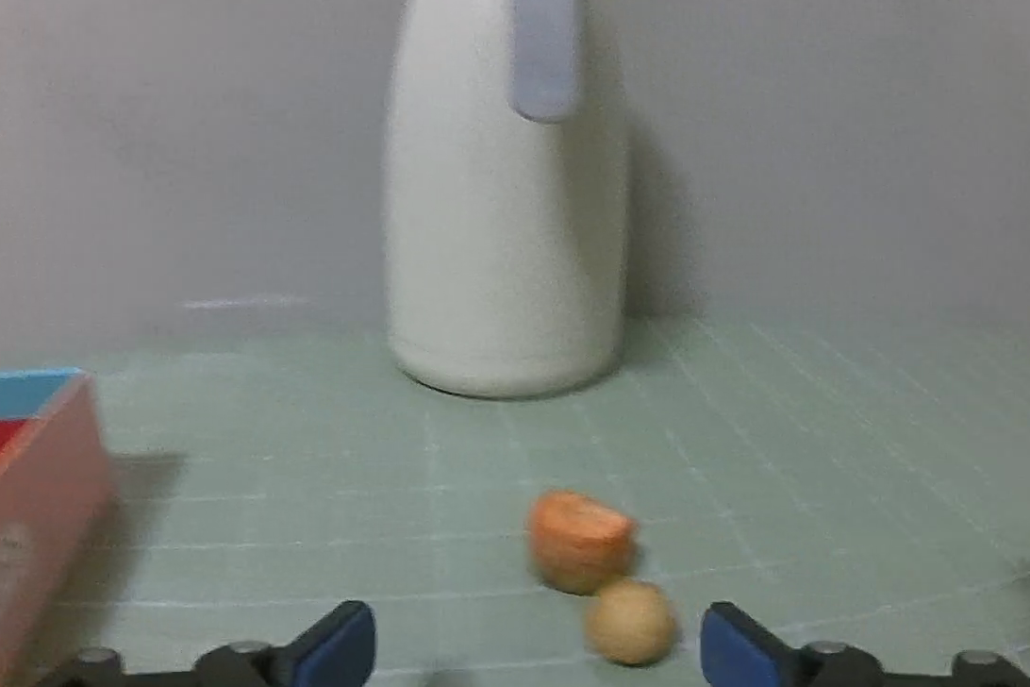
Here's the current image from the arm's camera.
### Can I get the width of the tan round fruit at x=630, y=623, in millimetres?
25 mm

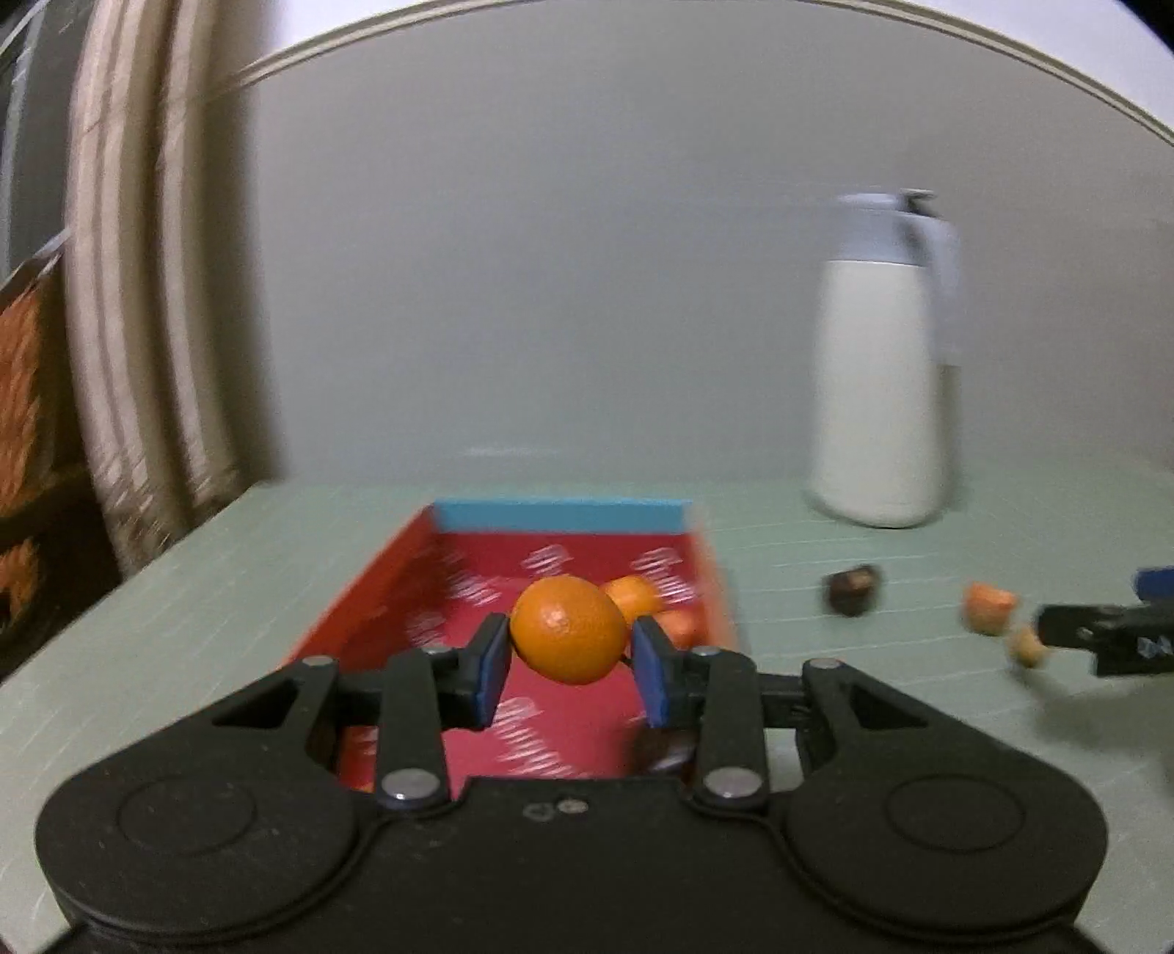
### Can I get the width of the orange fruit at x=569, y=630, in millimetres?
32 mm

